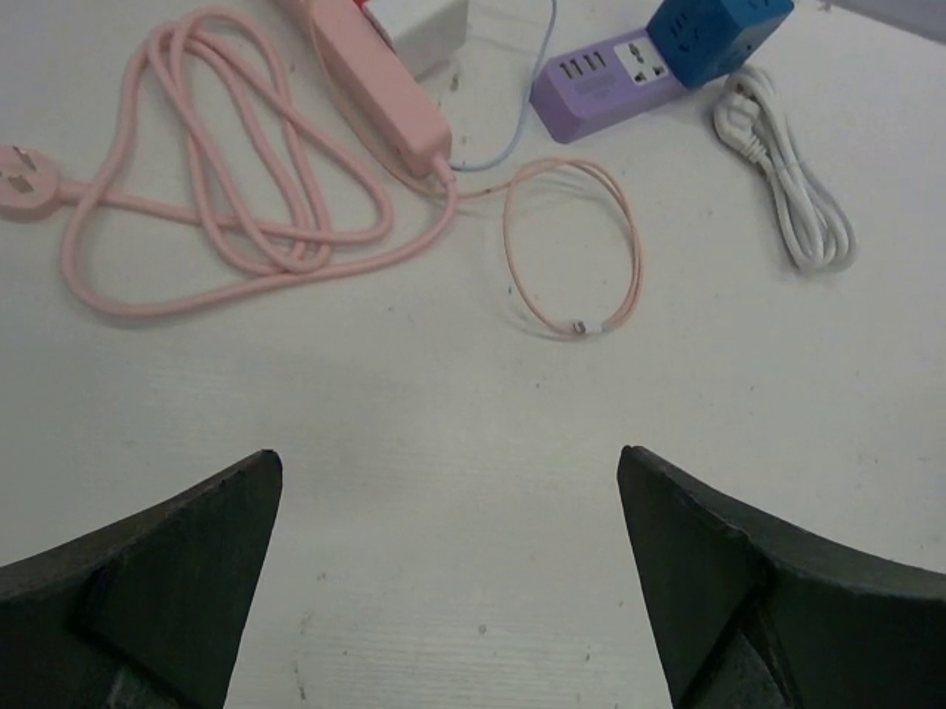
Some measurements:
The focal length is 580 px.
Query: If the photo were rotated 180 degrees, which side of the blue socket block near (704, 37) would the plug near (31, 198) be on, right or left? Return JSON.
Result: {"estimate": "right"}
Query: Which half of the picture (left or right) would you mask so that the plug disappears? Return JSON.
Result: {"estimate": "left"}
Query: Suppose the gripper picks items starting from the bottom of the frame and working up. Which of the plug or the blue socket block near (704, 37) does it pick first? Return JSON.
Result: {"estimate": "the plug"}
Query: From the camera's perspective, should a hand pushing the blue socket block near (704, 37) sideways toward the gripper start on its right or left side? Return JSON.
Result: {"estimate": "right"}
